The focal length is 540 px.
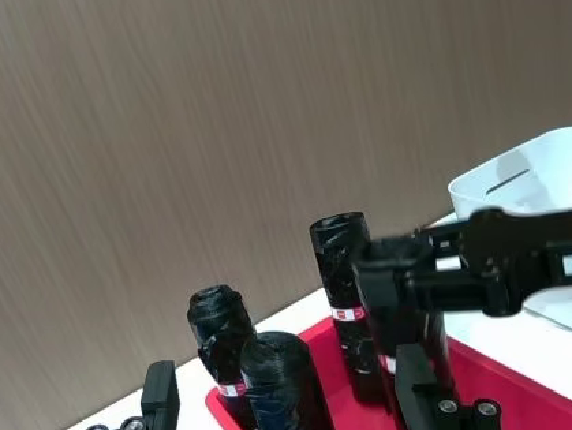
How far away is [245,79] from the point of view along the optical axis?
56.8 cm

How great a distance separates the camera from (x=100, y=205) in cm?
52.3

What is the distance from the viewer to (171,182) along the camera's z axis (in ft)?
1.815

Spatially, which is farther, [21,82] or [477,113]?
[477,113]

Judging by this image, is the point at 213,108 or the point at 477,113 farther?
the point at 477,113

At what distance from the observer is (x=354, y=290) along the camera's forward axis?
43.2cm

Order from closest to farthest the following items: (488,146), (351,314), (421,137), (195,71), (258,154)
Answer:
(351,314) < (195,71) < (258,154) < (421,137) < (488,146)

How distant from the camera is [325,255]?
0.423 metres

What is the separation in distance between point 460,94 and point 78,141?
48.9cm

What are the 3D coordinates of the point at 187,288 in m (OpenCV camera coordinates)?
(-0.108, 0.080, 0.587)

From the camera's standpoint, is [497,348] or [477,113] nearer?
[497,348]

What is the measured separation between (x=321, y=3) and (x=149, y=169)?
265 millimetres

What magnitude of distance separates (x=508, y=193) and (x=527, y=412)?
0.300m

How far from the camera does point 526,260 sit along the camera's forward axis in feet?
0.857

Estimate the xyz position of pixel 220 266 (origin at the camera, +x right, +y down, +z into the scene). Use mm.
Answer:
(-73, 58, 601)

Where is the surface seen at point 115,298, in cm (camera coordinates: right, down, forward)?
(-17.6, 8.5, 54.9)

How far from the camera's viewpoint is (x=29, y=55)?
1.526ft

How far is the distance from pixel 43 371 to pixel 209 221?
224 mm

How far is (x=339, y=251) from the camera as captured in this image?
422mm

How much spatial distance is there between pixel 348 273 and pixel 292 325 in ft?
0.711

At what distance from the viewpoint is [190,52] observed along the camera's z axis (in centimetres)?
53.4

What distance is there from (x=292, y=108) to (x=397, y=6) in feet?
0.606

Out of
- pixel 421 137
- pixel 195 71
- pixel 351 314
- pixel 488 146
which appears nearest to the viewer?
pixel 351 314
